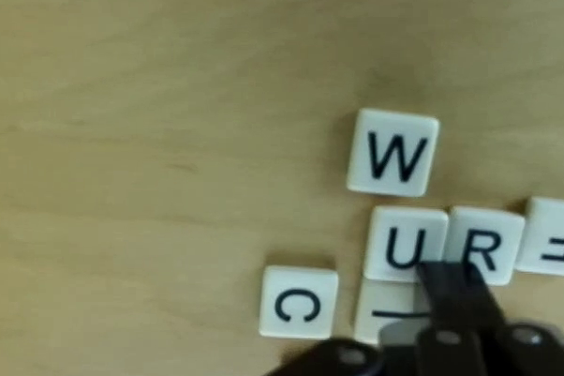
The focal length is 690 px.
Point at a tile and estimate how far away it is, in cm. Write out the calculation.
Location: (395, 136)
Edge pixels: (387, 194), (399, 113)
Span in pixels = sqrt((399 - 387)^2 + (194 - 113)^2) = 82 px
Real span: about 1.9 cm
Depth = focal length * real span / span in pixels = 690 * 1.9 / 82 = 16.0 cm
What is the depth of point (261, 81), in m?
0.15
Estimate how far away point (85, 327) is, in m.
0.17
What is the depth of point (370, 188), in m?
0.16
